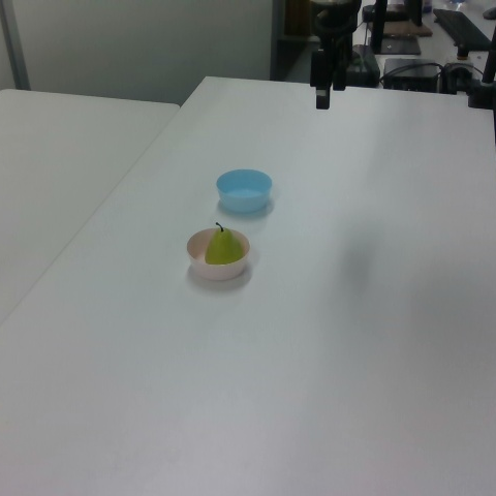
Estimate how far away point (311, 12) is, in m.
1.01
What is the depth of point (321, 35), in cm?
101.2
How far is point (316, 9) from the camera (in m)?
1.00
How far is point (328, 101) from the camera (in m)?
1.05
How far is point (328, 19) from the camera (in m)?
0.99
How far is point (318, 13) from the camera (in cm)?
99.8
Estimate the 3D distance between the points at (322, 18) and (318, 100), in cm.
13.0
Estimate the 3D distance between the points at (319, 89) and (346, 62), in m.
0.09
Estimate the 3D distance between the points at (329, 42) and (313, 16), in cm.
5.0
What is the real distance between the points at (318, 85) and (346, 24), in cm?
10.1
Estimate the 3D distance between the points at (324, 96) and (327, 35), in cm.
9.6
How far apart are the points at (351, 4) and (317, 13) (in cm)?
5.6
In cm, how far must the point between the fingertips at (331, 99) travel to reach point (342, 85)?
4.6
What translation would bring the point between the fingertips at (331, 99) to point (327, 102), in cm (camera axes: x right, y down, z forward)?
-1.9, 1.6, -4.5
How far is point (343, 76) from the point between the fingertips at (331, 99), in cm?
5.2
